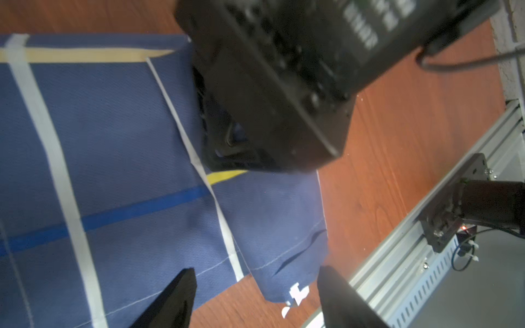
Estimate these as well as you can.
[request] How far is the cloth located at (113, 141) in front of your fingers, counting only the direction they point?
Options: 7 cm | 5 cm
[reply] 7 cm
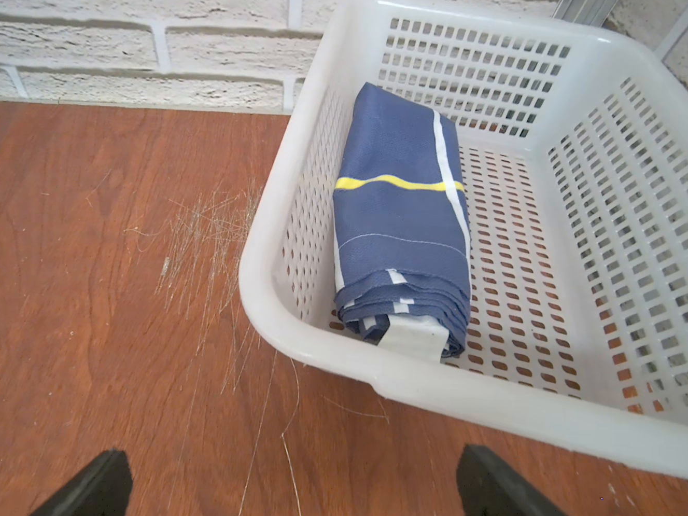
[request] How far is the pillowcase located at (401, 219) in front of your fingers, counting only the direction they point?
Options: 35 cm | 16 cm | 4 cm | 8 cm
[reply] 16 cm
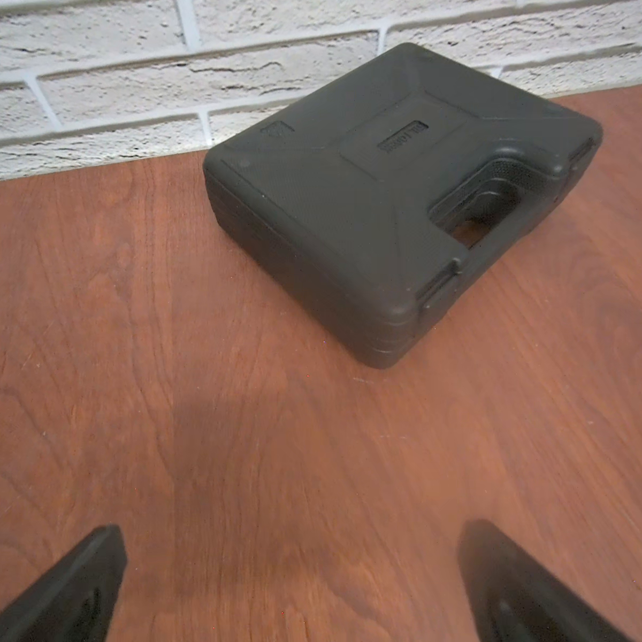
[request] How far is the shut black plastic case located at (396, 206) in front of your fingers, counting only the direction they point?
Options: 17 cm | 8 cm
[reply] 17 cm
